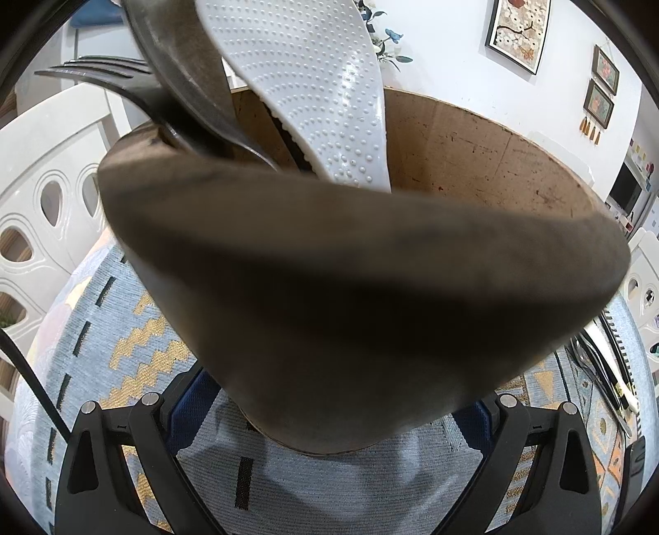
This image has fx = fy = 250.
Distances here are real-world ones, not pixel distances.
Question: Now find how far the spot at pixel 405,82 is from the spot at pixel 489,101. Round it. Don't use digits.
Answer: Thirty-seven centimetres

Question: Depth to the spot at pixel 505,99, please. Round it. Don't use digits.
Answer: Sixty-five centimetres

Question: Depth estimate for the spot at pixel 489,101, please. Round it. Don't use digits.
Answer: Sixty-nine centimetres

